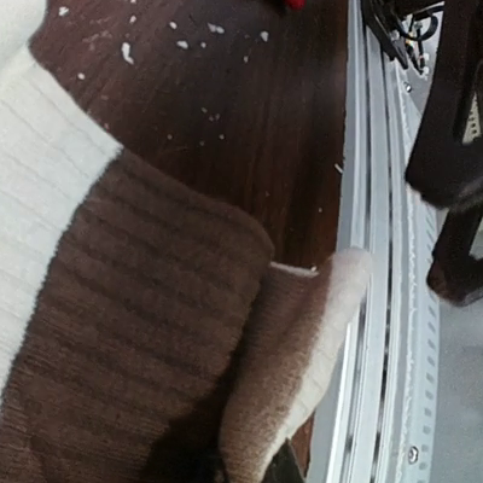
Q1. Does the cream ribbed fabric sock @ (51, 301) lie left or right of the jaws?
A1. left

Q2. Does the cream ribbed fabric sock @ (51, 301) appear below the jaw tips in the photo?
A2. no

